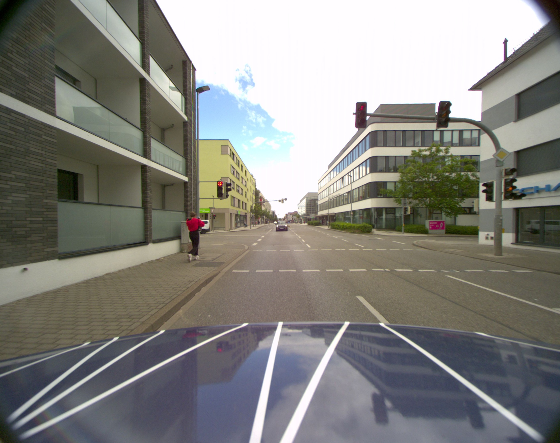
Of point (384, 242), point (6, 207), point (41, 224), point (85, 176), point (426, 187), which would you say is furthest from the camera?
point (426, 187)

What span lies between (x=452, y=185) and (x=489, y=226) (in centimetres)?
1432

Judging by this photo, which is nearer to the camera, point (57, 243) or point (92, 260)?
point (57, 243)

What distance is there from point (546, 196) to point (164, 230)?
1617cm

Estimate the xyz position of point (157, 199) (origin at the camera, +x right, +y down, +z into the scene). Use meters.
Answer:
(-6.22, -1.21, 9.87)

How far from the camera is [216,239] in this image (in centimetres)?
1910

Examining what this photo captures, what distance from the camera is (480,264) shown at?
7.92 meters

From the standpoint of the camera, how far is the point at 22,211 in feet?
11.5

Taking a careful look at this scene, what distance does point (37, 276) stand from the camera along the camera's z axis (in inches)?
148

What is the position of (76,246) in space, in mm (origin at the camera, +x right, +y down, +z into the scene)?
(-4709, 521, 4522)

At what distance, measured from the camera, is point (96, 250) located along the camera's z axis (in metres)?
4.99

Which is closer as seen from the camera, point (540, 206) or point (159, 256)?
point (159, 256)

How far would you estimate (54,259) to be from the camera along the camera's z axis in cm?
409

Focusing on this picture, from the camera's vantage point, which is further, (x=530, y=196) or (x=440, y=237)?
(x=440, y=237)

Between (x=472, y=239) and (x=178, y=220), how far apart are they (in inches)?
1111

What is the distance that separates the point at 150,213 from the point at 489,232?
16.5 metres

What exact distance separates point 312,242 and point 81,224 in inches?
505

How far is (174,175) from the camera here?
8454mm

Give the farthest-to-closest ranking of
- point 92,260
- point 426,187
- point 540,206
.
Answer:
point 426,187
point 540,206
point 92,260

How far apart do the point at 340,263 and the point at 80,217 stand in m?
8.02

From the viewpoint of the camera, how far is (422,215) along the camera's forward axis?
3102 cm

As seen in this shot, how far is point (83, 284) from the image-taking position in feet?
15.0

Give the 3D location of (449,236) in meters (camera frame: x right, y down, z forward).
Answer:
(20.06, 1.57, 23.36)
